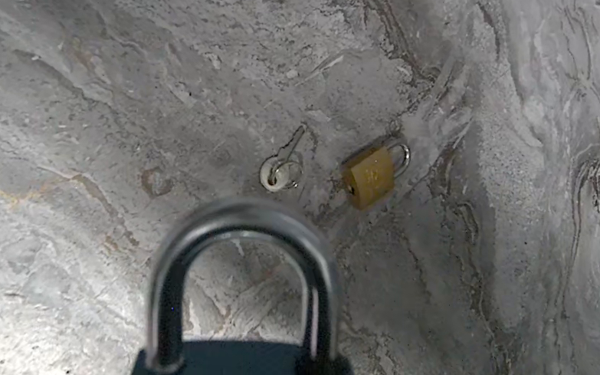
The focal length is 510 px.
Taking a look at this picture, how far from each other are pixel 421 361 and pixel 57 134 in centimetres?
26.4

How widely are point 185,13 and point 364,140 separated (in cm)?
11.7

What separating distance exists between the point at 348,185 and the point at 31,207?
0.15 meters

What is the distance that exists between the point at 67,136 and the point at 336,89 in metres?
0.13

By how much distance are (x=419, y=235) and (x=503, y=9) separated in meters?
0.14

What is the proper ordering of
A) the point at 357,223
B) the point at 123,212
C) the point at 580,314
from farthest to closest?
the point at 580,314
the point at 357,223
the point at 123,212

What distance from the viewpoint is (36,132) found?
0.586 ft

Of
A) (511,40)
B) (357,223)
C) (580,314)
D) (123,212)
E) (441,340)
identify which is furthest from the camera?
(580,314)

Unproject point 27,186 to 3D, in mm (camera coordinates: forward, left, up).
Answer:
(182, 102, 1)

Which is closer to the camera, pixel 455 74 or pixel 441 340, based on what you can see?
pixel 455 74

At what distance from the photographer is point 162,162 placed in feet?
0.69

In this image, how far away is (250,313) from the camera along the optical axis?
0.26 meters

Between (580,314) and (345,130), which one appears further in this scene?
(580,314)

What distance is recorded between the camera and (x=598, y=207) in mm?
435

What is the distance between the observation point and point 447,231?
1.094 ft

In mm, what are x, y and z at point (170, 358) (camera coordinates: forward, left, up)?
(84, 21, -25)

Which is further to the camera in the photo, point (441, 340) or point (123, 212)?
point (441, 340)

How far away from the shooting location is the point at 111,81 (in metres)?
0.19

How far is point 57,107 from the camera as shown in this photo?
0.18 m

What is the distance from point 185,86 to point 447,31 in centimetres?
15.8

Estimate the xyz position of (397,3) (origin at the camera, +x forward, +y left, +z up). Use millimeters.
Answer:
(263, -49, 90)

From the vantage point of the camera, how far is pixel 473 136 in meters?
0.33

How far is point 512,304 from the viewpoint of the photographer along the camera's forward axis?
0.40 metres
